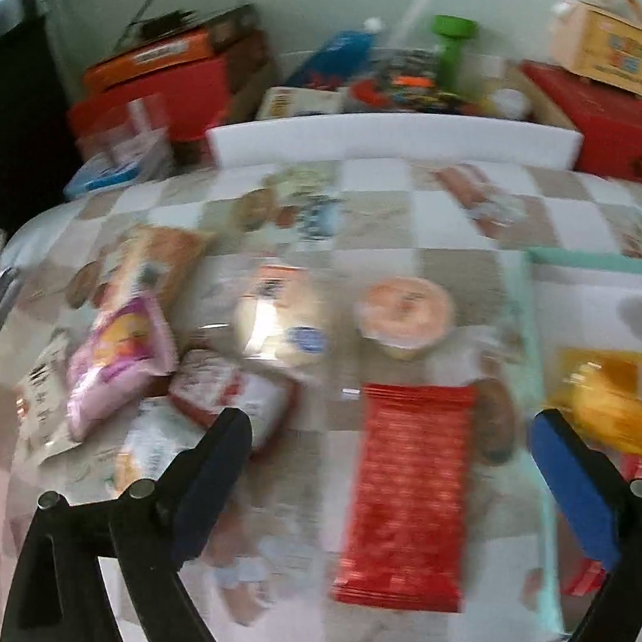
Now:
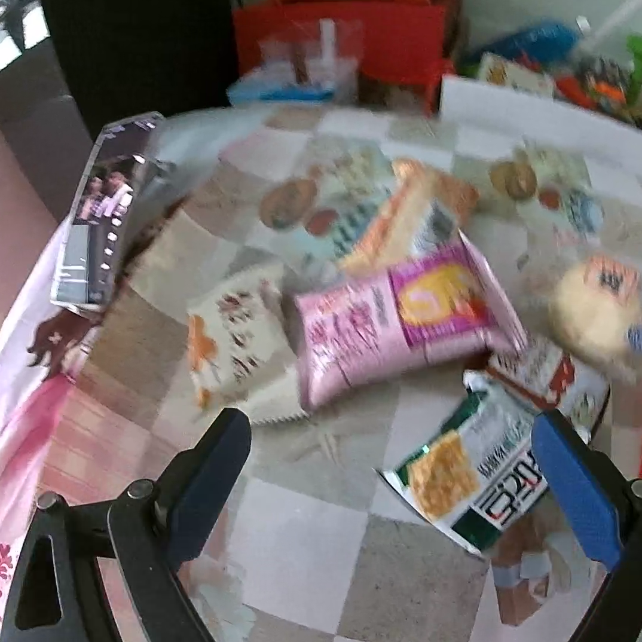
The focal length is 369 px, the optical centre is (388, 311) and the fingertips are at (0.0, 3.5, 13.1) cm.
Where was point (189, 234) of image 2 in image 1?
[20, 325]
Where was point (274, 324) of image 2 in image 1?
[59, 382]
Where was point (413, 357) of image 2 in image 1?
[113, 392]
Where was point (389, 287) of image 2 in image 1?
[92, 342]
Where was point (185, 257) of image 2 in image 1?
[19, 343]
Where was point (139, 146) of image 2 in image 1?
out of view
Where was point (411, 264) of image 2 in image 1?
[103, 321]
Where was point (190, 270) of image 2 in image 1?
[23, 352]
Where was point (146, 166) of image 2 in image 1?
out of view
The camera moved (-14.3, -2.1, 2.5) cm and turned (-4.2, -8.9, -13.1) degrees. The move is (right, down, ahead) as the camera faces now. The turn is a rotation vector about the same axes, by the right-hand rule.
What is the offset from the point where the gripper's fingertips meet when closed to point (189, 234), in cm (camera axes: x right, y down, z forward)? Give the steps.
Match in image 1: (20, 325)
Lens distortion: too large to triangulate
Depth by eye ≈ 21.1 cm
Right of the camera ≈ -13.0 cm
Down from the camera ≈ -5.1 cm
From the fingertips = (right, down, depth) - fingertips = (-13.0, -5.1, 21.1) - (0.0, 3.5, 13.1) = (-13.0, -8.6, 8.0) cm
If I closed now, would that point be between the fingertips? no
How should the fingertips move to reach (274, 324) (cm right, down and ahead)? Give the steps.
Match in image 1: (59, 382)
Lens distortion: too large to triangulate
Depth by eye ≈ 18.1 cm
Right of the camera ≈ -5.8 cm
Down from the camera ≈ 0.6 cm
From the fingertips = (right, down, depth) - fingertips = (-5.8, 0.6, 18.1) - (0.0, 3.5, 13.1) = (-5.8, -2.9, 5.0) cm
If I closed now, would that point be between the fingertips? no
